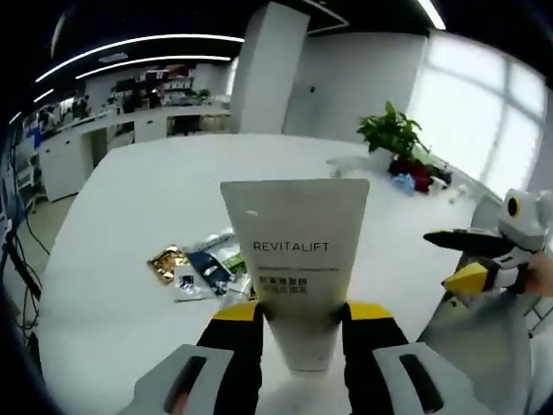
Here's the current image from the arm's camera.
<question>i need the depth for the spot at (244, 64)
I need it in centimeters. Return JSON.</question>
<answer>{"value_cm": 224.4}</answer>
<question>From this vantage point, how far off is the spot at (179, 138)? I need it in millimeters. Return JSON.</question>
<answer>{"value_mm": 911}</answer>
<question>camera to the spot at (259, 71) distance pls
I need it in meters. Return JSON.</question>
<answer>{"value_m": 2.210}</answer>
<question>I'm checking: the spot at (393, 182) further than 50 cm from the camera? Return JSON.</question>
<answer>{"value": true}</answer>
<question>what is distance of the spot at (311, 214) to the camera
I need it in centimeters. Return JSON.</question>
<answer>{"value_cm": 7.3}</answer>
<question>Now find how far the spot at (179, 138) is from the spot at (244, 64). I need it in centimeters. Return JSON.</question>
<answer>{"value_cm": 213.0}</answer>
